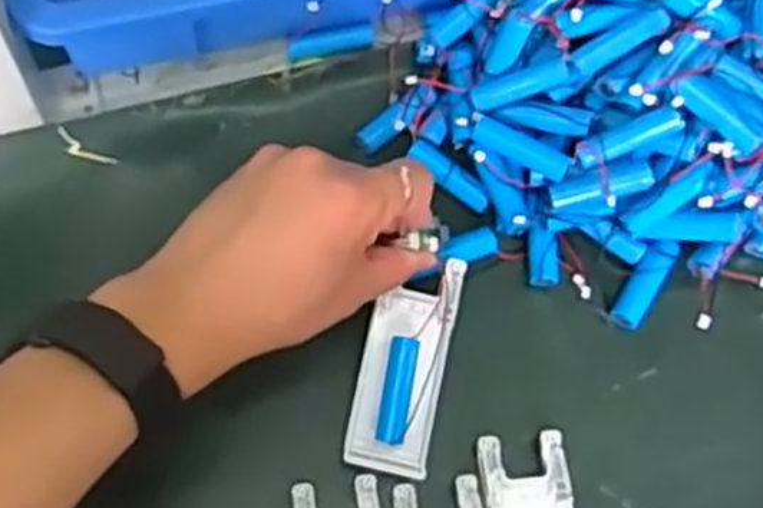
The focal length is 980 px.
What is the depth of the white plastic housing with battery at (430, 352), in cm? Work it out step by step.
Opposite edges: (451, 259), (408, 481)
Physical size: about 10.8 cm
Size in pixels = sqrt((451 - 408)^2 + (481 - 259)^2) = 226 px
Distance from the camera = focal length * physical size / size in pixels = 980 * 10.8 / 226 = 46.8 cm
